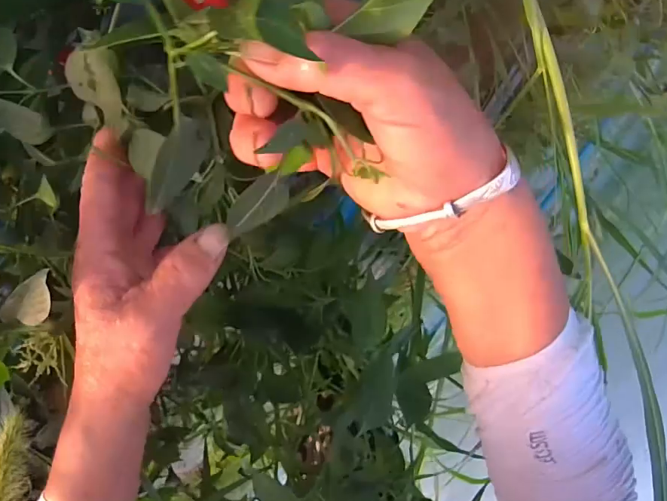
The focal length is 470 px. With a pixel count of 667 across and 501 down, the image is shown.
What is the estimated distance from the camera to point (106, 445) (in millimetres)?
193

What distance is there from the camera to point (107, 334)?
18.7cm

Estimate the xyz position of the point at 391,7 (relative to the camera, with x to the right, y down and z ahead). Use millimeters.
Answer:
(25, -84, 146)

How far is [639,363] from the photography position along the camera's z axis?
180 millimetres

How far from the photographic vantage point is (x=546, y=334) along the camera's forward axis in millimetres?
193

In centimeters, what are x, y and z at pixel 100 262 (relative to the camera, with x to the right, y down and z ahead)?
(-10.7, 0.4, 19.5)

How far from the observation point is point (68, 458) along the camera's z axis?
19.3 centimetres

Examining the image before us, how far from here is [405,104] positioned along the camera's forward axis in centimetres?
15.0

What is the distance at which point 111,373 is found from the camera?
0.19 meters

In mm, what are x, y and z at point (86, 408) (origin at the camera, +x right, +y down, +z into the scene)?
(-118, 77, 193)

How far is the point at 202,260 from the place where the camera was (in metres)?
0.20

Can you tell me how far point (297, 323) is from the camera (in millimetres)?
341
